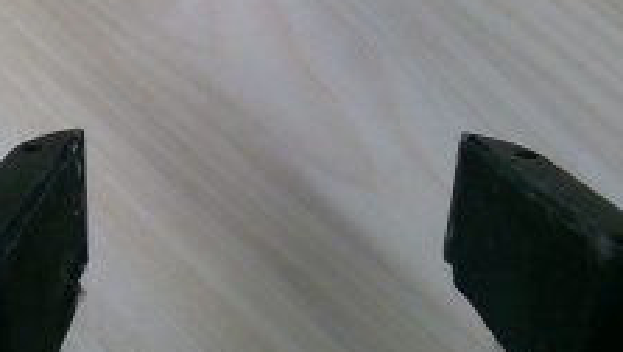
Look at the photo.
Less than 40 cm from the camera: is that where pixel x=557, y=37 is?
Yes

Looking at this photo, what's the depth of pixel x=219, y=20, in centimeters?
16.9 cm

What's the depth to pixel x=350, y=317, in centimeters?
16.8 cm

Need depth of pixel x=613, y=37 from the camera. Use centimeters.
18.3 cm

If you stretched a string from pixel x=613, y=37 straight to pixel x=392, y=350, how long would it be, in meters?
0.107 m

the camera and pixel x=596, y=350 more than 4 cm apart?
Yes

